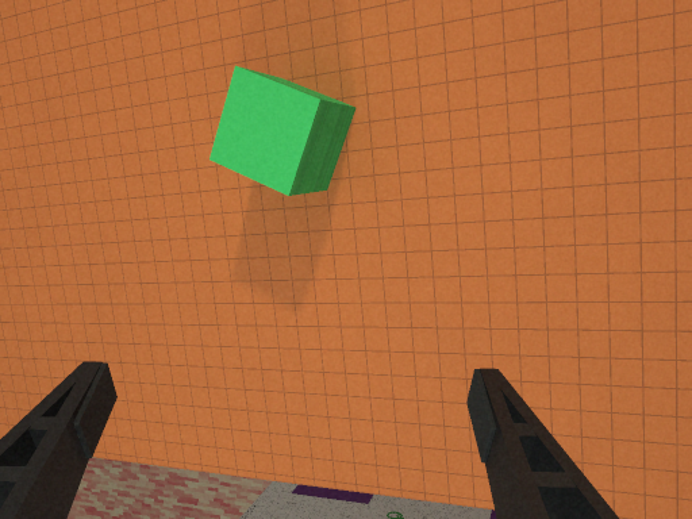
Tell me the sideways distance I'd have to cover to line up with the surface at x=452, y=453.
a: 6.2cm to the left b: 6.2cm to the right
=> b
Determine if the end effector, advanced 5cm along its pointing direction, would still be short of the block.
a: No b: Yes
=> b
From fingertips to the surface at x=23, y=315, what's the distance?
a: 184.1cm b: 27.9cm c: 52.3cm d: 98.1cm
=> b
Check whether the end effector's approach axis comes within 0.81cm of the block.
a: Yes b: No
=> b
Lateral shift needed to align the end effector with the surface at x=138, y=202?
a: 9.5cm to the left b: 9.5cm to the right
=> a
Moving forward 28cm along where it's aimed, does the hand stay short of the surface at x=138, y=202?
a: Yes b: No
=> b
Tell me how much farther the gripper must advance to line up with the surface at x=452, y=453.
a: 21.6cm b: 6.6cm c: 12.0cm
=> b
